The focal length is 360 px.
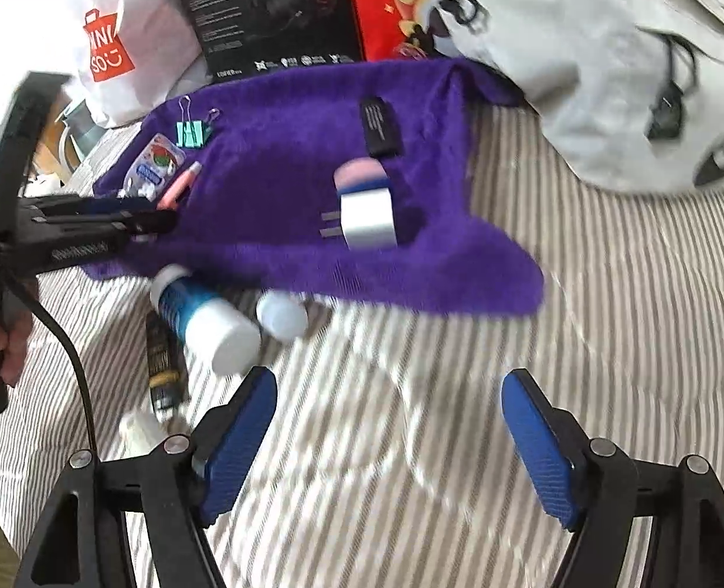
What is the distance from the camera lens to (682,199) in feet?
0.62

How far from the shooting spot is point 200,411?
189mm

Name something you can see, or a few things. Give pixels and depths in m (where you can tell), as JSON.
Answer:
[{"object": "blue label", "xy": [182, 302], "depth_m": 0.186}, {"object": "white shopping bag", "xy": [113, 43]}, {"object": "dark tube", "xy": [163, 365], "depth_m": 0.198}, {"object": "small white bottle", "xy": [281, 315], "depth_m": 0.184}, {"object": "grey drawstring bag", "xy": [646, 54], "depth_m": 0.113}]

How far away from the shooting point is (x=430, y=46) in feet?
0.88

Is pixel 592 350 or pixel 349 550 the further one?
pixel 592 350

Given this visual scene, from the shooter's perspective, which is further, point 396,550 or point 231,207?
point 231,207

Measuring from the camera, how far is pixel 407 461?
158 mm

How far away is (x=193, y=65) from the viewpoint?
0.36 m

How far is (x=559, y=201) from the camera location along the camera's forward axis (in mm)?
210

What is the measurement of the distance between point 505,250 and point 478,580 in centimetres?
16.4

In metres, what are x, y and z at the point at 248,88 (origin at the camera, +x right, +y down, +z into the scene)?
(-0.118, -0.203, 0.307)

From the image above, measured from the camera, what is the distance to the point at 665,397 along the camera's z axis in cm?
13.8

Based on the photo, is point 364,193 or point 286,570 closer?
point 286,570

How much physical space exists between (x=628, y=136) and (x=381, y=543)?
257 mm

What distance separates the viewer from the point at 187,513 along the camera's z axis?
55 mm

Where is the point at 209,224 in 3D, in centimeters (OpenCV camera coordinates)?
(-11.6, -5.1, 25.3)

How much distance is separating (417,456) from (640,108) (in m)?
0.23

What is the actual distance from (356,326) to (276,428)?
71mm
